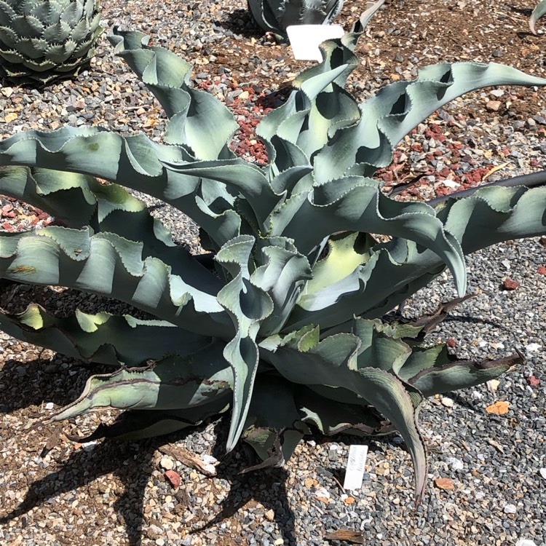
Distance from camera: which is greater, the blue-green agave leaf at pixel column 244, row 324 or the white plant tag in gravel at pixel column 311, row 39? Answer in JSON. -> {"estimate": "white plant tag in gravel"}
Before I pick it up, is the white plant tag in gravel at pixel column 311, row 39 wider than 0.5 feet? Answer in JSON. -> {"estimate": false}
